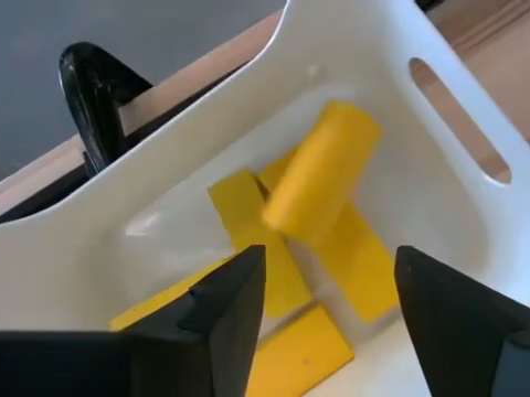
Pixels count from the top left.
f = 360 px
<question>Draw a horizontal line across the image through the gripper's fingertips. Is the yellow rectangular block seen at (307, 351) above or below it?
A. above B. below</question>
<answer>B</answer>
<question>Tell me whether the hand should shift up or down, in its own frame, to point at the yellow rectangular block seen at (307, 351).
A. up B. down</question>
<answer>B</answer>
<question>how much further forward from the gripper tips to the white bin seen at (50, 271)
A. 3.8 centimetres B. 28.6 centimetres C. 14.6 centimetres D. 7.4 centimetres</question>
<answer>A</answer>
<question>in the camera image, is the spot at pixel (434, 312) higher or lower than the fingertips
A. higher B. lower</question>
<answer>B</answer>
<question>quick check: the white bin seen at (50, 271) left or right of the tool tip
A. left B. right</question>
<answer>A</answer>
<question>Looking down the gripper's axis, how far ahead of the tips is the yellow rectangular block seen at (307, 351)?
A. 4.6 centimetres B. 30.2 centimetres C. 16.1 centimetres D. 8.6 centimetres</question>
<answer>A</answer>
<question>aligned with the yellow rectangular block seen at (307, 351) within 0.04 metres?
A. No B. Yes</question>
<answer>A</answer>
